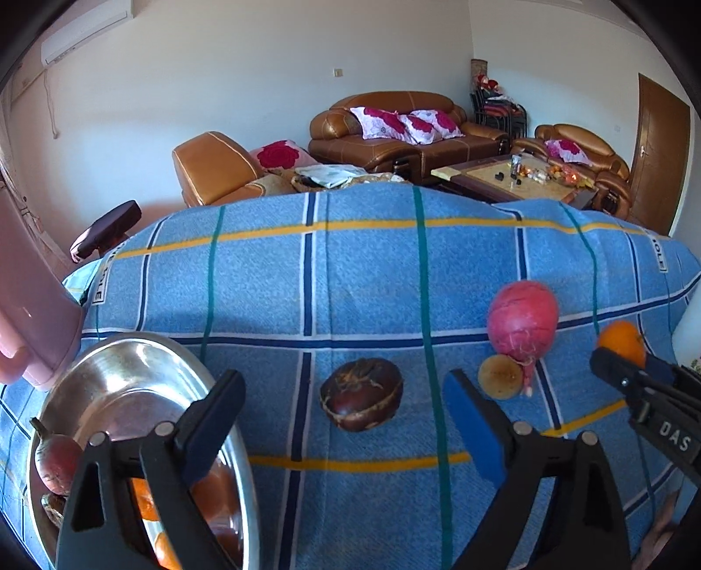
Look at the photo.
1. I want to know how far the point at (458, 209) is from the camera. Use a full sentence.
Looking through the camera, the point at (458, 209) is about 17.2 cm away.
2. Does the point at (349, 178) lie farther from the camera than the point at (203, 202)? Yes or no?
Yes.
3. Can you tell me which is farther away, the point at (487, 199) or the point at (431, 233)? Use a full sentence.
From the camera's viewpoint, the farther of the point at (487, 199) and the point at (431, 233) is the point at (487, 199).
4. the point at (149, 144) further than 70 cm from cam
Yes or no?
Yes.
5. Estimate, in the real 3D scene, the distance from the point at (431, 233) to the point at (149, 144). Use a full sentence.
The real-world distance between the point at (431, 233) and the point at (149, 144) is approximately 229.9 cm.
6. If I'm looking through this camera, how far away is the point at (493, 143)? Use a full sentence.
The camera is separated from the point at (493, 143) by 220.2 cm.
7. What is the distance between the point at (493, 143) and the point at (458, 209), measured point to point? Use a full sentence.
The distance separating the point at (493, 143) and the point at (458, 209) is roughly 302.3 cm.
